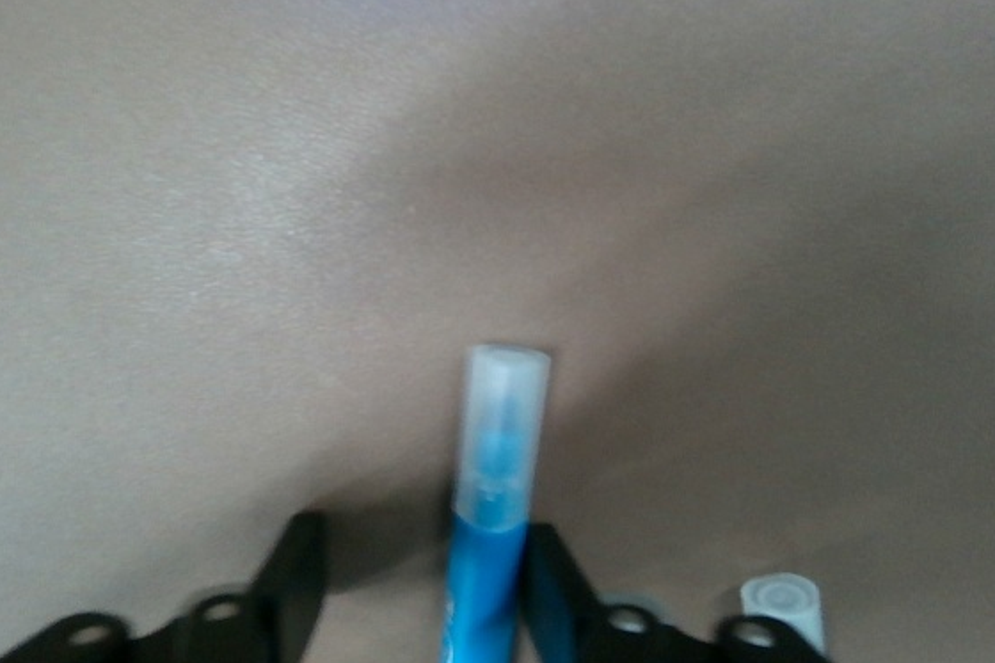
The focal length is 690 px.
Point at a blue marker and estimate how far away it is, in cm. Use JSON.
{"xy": [505, 377], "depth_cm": 13.9}
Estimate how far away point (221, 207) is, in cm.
14.3
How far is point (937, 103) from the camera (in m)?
0.129
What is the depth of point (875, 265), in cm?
13.5
